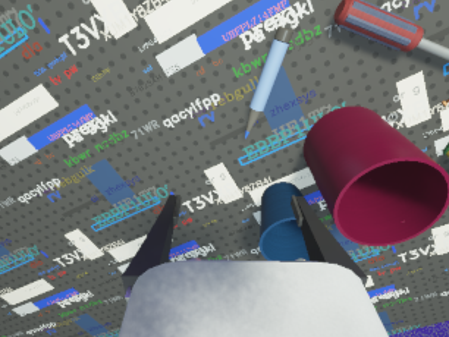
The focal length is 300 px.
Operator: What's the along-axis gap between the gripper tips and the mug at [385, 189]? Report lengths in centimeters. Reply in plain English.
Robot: For the fingertips to be even with the mug at [385, 189], the arm must advance 12 cm.
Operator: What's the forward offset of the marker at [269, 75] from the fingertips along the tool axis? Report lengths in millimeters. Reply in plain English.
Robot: The approach depth from the fingertips to the marker at [269, 75] is about 152 mm.
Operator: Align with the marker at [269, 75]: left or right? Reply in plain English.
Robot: In the photo, the marker at [269, 75] is found to the right of the gripper.
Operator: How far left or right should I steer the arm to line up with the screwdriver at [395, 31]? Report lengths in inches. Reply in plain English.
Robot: The left/right gap between the gripper fingers and the screwdriver at [395, 31] measures 5 in to the right.
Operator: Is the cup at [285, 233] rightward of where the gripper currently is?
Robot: Yes
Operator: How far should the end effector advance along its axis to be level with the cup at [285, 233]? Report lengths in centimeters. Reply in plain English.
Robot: Counting only the direction the gripper points, the cup at [285, 233] is ahead of the jaw tips by 13 cm.
